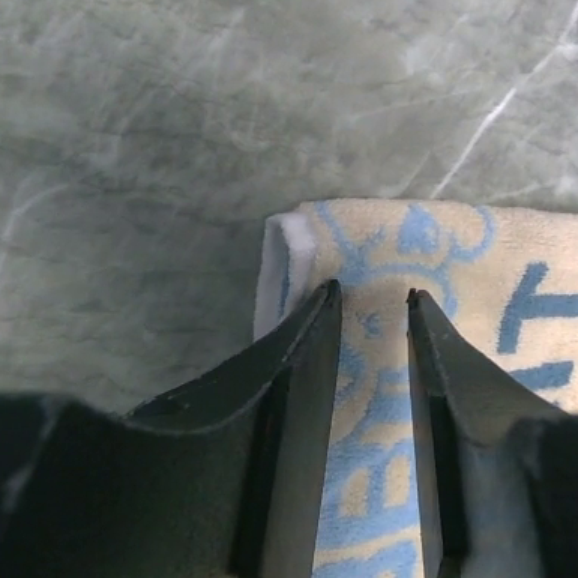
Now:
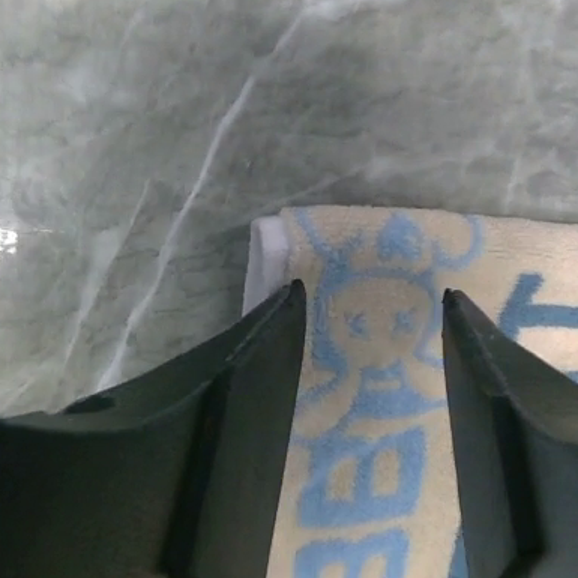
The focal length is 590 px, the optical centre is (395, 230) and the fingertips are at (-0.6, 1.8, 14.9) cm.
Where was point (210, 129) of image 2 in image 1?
[478, 122]
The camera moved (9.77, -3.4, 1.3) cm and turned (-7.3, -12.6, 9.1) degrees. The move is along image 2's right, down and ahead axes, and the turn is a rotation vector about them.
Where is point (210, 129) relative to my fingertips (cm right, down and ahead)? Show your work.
In image 1: (478, 122)
Lens distortion: small
With the camera's turn undone = (478, 122) rotated by (7.3, 12.6, -9.1) degrees = (595, 10)
Disparity in x = 595 - 210 = 385 px
Pixels from centre = 595 - 395 = 200 px
Depth = (focal length * move right - pixels from centre * move ahead) / disparity = (590 * 9.77 - 200 * 1.3) / 385 = (5764.3 - 260) / 385 = 5504.3 / 385 = 14.3 cm
Right of the camera = (x - centre x) * depth / focal length = (210 - 395) * 14.3 / 590 = -4.5 cm
Down from the camera = (y - centre y) * depth / focal length = (129 - 230) * 14.3 / 590 = -2.4 cm
From the fingertips = (right, down, depth) - fingertips = (-4.5, -2.4, 14.3) - (-0.6, 1.8, 14.9) = (-3.9, -4.2, -0.6) cm
Between the fingers? no
